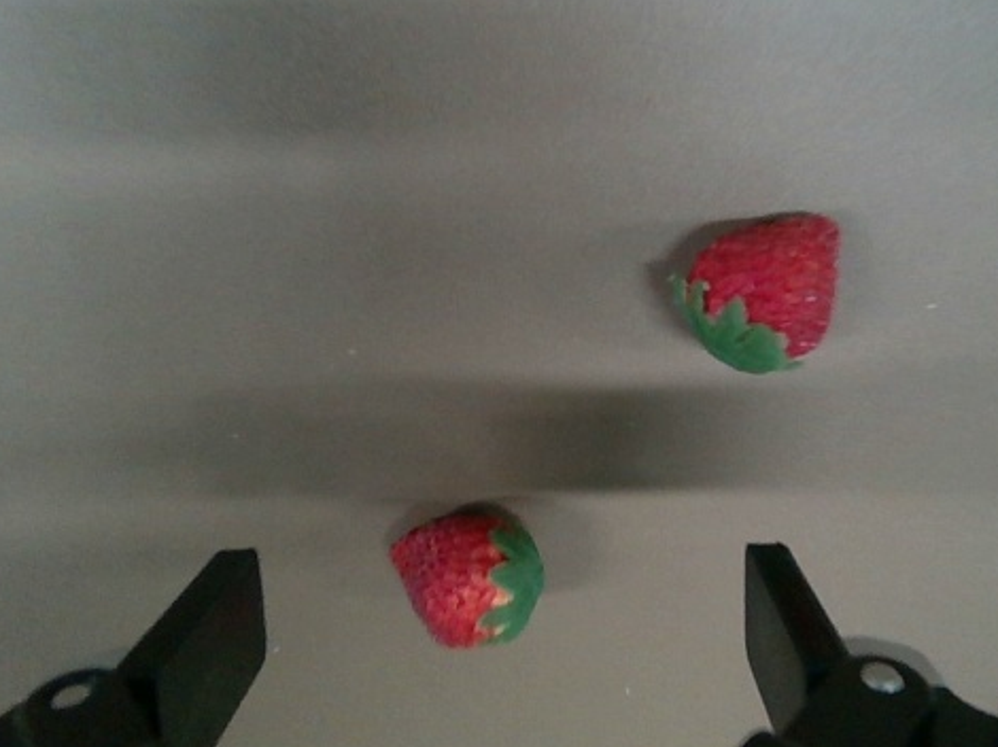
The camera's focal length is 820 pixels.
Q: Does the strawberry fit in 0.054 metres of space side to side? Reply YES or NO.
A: YES
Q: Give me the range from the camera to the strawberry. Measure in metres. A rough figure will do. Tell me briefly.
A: Close to 0.19 metres.
